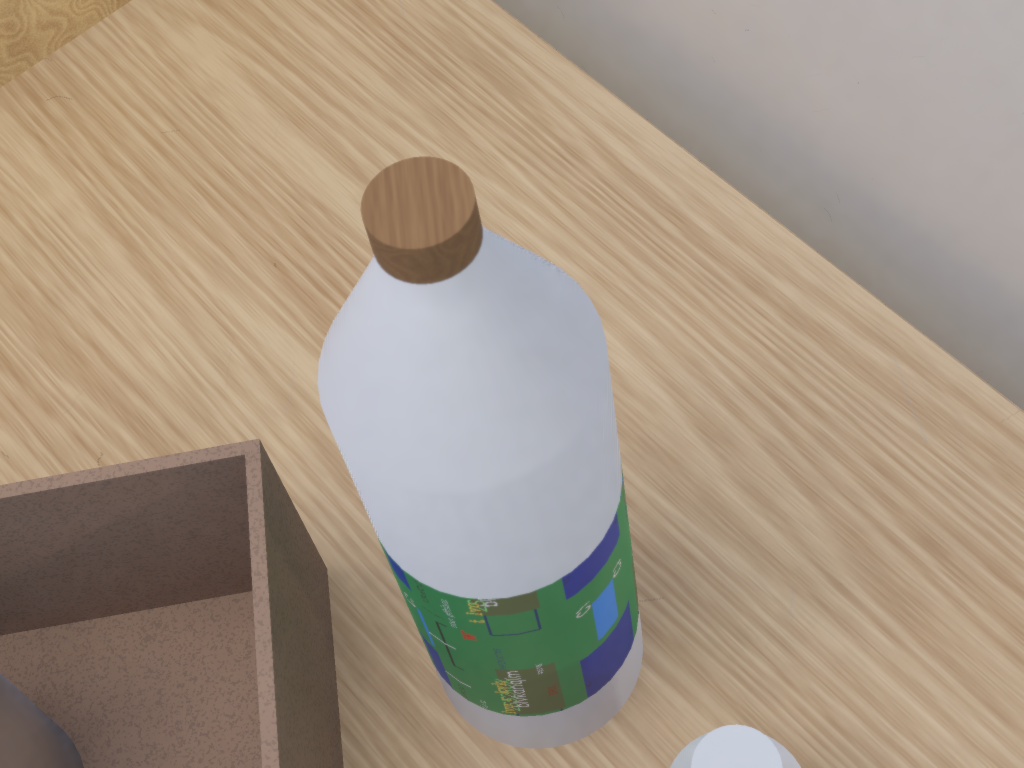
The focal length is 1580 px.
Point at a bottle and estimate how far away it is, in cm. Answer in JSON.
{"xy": [488, 460], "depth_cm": 44.8}
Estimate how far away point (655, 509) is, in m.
0.701
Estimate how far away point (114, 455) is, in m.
0.748
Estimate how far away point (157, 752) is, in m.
0.666
